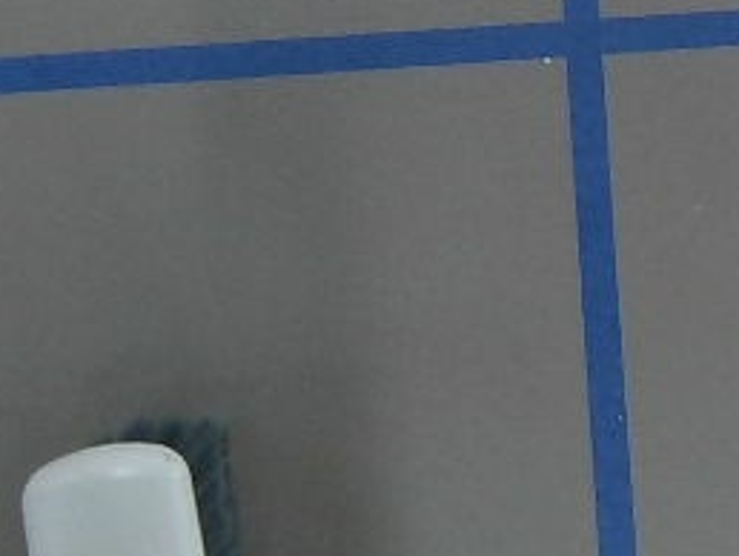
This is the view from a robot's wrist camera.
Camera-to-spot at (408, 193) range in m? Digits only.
0.35
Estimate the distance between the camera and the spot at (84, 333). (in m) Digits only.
0.36
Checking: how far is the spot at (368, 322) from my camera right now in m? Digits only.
0.36
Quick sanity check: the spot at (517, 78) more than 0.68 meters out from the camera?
No
